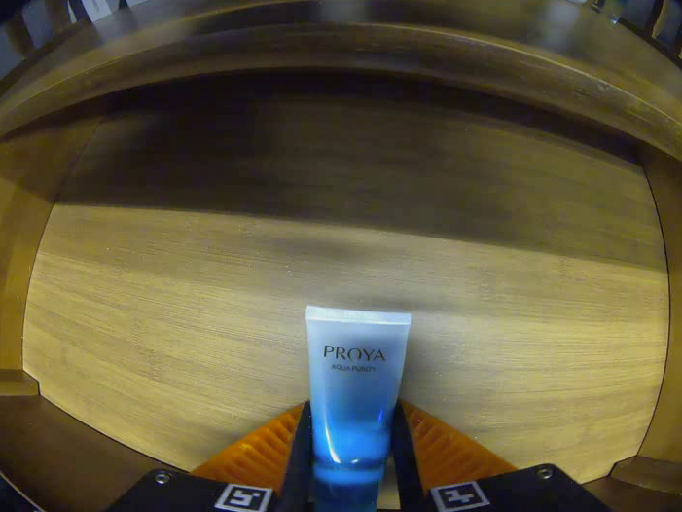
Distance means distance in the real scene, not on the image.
1. Based on this photo, what's the distance between the spot at x=278, y=165 and the spot at x=285, y=121? Answer in a sentence.
The vector from the spot at x=278, y=165 to the spot at x=285, y=121 has a length of 4 centimeters.
2. Tell me how far into the scene the spot at x=412, y=296 sits, measured from the camera. Answer in a sentence.
The estimated depth of the spot at x=412, y=296 from the camera is 14 centimeters.
3. What is the depth value of the pale-blue plastic tube at x=356, y=381? Answer in a sentence.
Along the camera's viewing axis, the pale-blue plastic tube at x=356, y=381 is 10 centimeters out.
4. Is the spot at x=285, y=121 less than 9.3 centimeters away from where the picture was taken?
no
5. If you stretched a string from the spot at x=412, y=296 straight to the spot at x=479, y=223, how long would it be? Answer in a sentence.
Measured point to point, the spot at x=412, y=296 and the spot at x=479, y=223 are 6 centimeters apart.
6. depth from camera for the spot at x=216, y=299
Answer in a sentence.
The spot at x=216, y=299 has a depth from the camera of 15 centimeters.
